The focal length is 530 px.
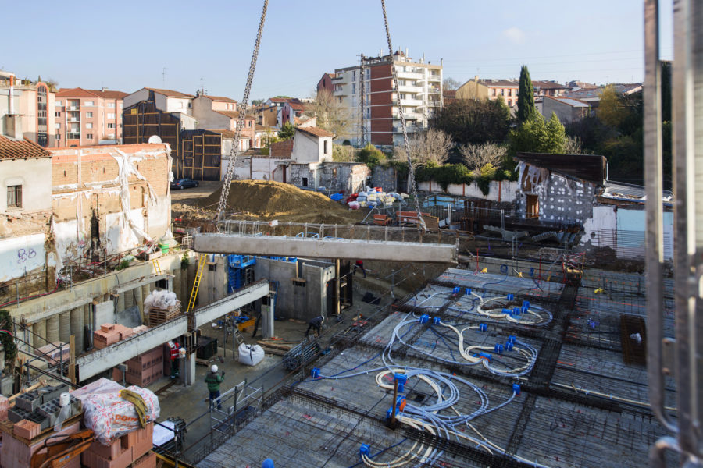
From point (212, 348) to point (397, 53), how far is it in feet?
174

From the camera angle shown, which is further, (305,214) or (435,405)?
(305,214)

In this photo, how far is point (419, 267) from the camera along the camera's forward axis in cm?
2688

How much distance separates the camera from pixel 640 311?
15.8 meters

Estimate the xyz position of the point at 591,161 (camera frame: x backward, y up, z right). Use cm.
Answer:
(-2814, 383, 1272)

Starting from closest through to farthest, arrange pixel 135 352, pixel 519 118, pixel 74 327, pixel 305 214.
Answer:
pixel 135 352 → pixel 74 327 → pixel 305 214 → pixel 519 118

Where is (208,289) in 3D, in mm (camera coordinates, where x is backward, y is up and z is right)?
(-23031, -2421, -6179)

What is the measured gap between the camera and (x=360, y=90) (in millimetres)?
61625

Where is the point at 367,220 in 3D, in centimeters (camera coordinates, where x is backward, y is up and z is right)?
(-3309, 85, 100)

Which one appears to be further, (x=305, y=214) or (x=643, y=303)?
(x=305, y=214)

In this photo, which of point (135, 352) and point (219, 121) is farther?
point (219, 121)

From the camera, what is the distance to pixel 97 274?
20438mm

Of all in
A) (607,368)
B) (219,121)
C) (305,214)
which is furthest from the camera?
(219,121)

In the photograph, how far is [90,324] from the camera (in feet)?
60.7

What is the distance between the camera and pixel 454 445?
9.14m

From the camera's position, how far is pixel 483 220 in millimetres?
31125

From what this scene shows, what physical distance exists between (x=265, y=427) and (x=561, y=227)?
23.0 meters

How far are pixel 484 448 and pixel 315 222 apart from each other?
24.5 m

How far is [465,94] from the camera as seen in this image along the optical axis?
6166 centimetres

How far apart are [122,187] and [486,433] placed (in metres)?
19.4

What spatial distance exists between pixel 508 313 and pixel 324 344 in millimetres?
6963

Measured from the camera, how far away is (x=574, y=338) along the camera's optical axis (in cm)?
1390

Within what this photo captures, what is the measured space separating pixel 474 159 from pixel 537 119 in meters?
5.27
